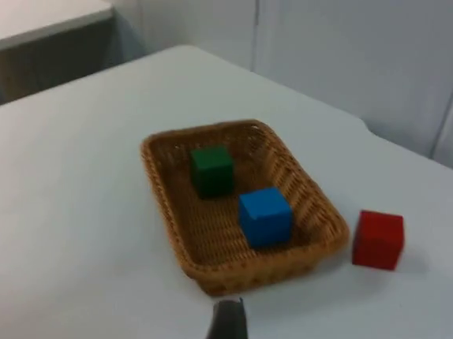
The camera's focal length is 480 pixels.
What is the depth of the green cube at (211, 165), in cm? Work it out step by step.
Real span ~ 6.8 cm
Endpoints: (209, 148), (215, 196)
Span in pixels = sqrt((215 - 209)**2 + (196 - 148)**2) = 48 px
Depth = focal length * real span / span in pixels = 480 * 6.8 / 48 = 68.0 cm
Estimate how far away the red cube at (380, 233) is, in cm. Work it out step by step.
Real span ~ 6.3 cm
Endpoints: (375, 267), (383, 214)
Span in pixels = sqrt((383 - 375)**2 + (267 - 214)**2) = 54 px
Depth = focal length * real span / span in pixels = 480 * 6.3 / 54 = 56.0 cm
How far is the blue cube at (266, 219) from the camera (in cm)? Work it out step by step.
Real span ~ 6.7 cm
Endpoints: (259, 190), (272, 243)
Span in pixels = sqrt((272 - 259)**2 + (243 - 190)**2) = 55 px
Depth = focal length * real span / span in pixels = 480 * 6.7 / 55 = 58.5 cm
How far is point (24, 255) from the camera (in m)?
0.601
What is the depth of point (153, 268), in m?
0.581
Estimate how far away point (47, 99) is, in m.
0.912
